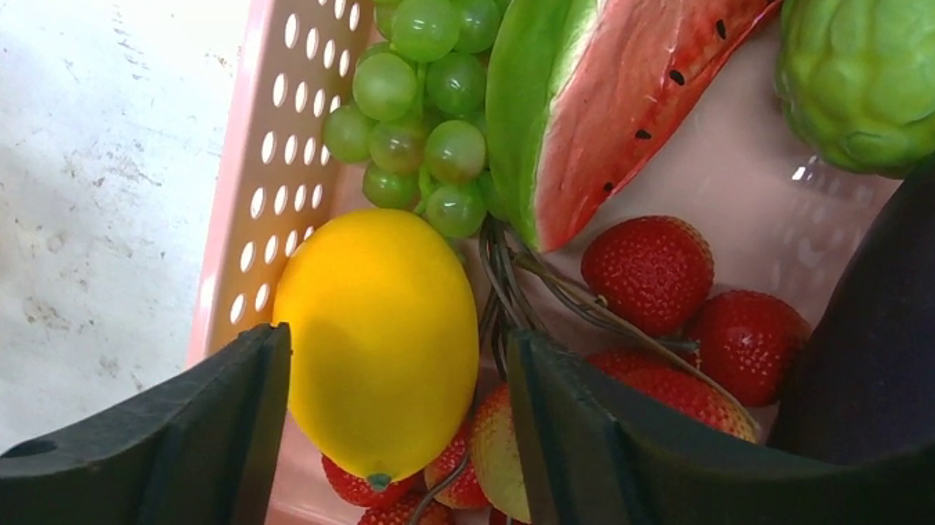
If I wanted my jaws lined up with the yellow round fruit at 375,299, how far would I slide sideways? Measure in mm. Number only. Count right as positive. -6
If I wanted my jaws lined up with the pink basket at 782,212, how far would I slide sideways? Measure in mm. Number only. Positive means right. 131
